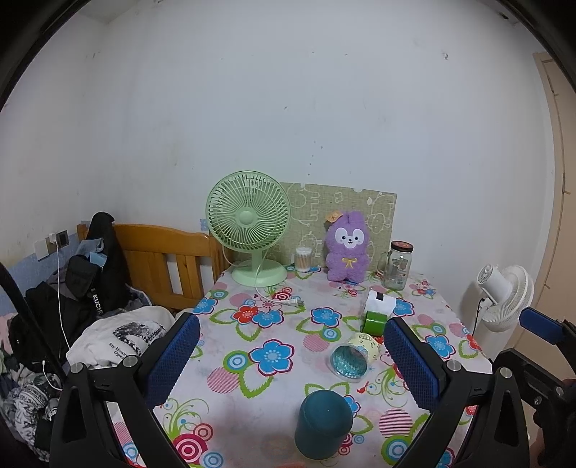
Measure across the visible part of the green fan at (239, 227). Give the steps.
True size ≈ 20.0 cm
Endpoints: (209, 226), (285, 230)
Size in the image = √((285 - 209)² + (230 - 226)²) = 76 px
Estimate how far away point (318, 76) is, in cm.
55.3
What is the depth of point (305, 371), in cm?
34.9
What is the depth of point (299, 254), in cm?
71.7
